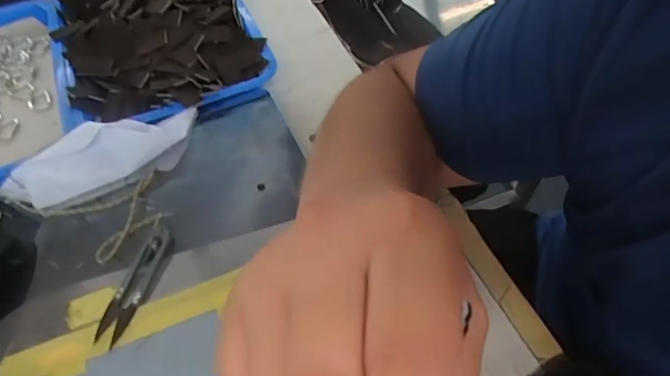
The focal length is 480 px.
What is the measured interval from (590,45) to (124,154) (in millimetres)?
394

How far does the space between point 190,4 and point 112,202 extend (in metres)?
0.279

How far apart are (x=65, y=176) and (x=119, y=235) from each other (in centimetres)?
9.1

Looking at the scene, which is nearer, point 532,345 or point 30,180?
point 532,345

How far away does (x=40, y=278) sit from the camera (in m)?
0.405

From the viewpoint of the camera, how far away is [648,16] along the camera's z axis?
228mm

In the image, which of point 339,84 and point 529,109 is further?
point 339,84

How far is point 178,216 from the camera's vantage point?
1.410ft

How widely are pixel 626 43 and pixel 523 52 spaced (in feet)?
0.201

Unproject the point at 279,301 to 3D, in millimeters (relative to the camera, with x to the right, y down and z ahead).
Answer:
(-16, 34, 141)

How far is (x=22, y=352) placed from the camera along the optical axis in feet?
1.186

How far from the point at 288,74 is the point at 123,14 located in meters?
0.213

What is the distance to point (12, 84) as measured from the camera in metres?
0.554

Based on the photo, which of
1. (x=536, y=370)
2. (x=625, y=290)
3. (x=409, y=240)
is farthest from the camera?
(x=536, y=370)

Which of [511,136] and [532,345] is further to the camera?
[532,345]

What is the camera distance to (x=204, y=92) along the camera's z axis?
20.00 inches

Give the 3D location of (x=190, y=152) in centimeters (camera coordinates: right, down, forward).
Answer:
(-14.3, -3.5, 47.1)

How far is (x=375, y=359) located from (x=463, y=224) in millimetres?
343

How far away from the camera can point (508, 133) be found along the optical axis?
1.036 ft

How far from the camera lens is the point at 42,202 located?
437 mm

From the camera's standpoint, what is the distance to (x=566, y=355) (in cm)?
37.4

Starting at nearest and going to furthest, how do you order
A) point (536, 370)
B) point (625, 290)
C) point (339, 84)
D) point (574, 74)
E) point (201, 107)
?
point (574, 74)
point (625, 290)
point (536, 370)
point (201, 107)
point (339, 84)

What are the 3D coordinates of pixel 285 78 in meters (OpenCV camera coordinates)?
(-0.055, -0.123, 0.535)
